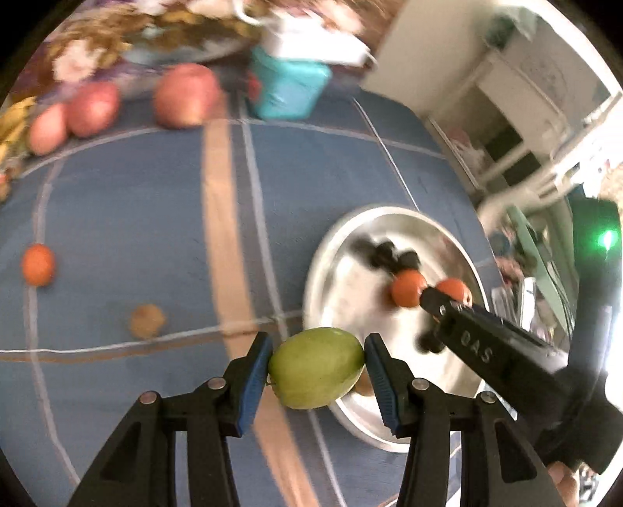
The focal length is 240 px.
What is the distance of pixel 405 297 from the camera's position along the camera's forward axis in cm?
20.8

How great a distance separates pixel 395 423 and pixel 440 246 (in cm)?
24.1

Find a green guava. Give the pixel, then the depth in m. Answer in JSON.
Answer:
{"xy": [317, 369], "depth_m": 0.097}

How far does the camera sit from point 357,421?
15.2 cm

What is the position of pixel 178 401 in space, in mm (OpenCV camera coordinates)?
(-47, 44, 65)

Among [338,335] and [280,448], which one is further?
[280,448]

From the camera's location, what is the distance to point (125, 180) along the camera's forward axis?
16.0cm

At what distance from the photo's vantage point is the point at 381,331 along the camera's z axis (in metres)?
0.213

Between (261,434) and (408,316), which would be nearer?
(261,434)

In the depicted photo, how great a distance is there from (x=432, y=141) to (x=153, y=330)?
0.545 meters

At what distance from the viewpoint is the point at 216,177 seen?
7.62 inches

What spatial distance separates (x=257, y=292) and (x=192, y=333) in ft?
0.197

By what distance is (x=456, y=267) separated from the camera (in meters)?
0.256

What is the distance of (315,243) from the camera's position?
21.3cm

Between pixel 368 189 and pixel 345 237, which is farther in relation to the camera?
pixel 368 189

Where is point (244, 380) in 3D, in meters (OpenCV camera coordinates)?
(-0.025, 0.038, 0.078)

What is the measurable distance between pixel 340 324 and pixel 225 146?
8.13 inches

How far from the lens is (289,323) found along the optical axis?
0.184 metres
